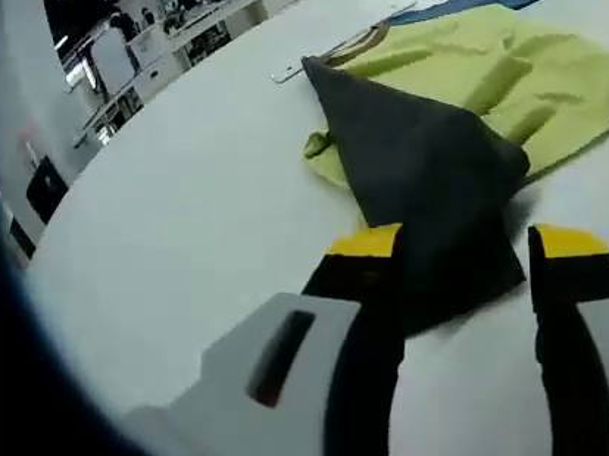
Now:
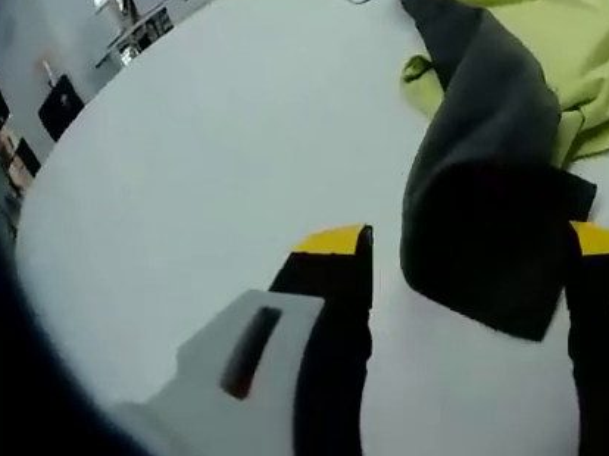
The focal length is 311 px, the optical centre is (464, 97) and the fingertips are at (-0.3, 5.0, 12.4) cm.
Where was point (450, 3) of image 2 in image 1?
[346, 77]
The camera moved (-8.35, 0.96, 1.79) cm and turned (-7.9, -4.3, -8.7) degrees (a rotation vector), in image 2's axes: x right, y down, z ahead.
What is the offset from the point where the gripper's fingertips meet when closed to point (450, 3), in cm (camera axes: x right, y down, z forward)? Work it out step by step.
Same point in image 1: (346, 77)
Lens distortion: too large to triangulate
Estimated depth ≈ 29.2 cm
Right of the camera ≈ -1.3 cm
Down from the camera ≈ -9.1 cm
Offset = (right, down, depth) - fingertips = (-1.3, -9.1, 29.2) - (-0.3, 5.0, 12.4) = (-1.0, -14.1, 16.8) cm
Is that point where the fingertips would close? no
